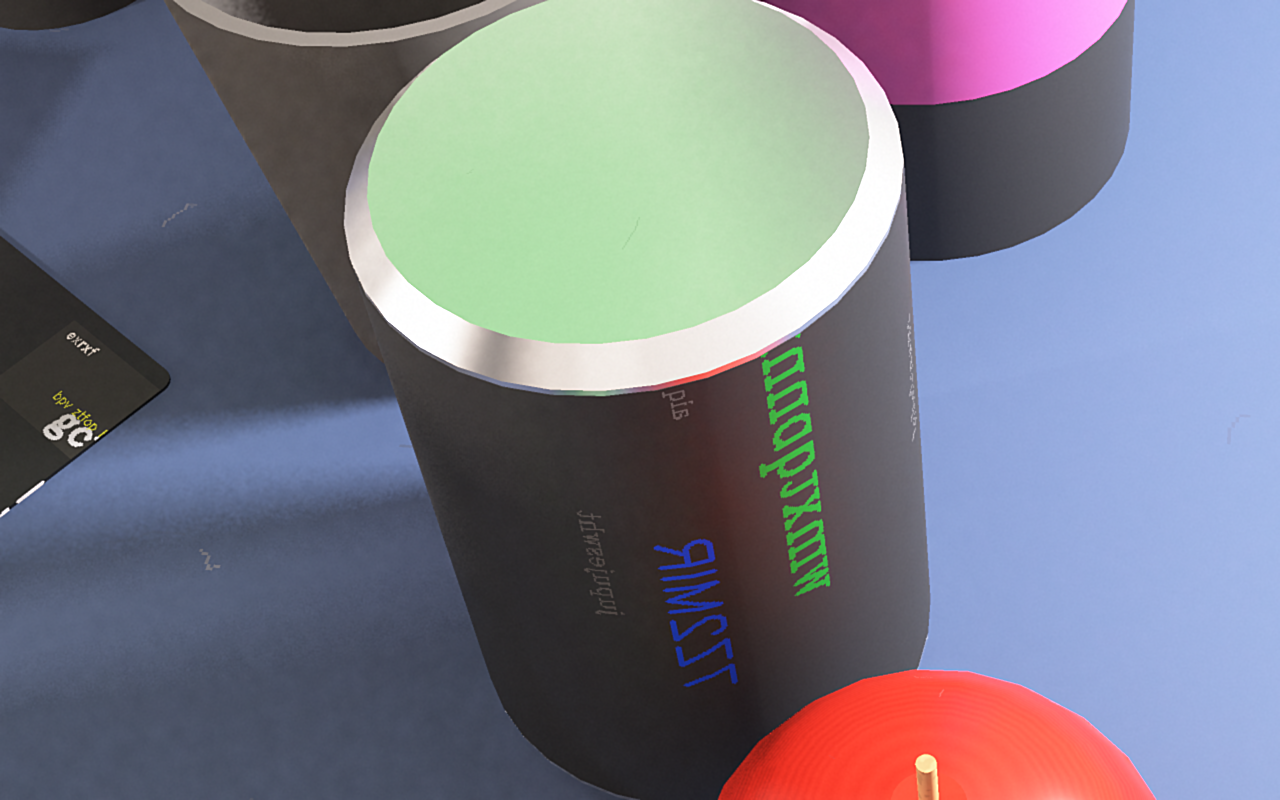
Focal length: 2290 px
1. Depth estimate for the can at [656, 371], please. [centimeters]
27.7
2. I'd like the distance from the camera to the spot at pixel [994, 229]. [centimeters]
42.1
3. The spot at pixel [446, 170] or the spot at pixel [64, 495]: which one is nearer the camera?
spot at pixel [446, 170]
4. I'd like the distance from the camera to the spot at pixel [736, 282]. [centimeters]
28.0
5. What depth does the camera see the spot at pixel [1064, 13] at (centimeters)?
38.9
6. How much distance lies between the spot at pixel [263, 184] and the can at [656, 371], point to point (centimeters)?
20.7
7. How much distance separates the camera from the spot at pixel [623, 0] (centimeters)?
31.6
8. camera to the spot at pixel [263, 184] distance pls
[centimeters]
46.4
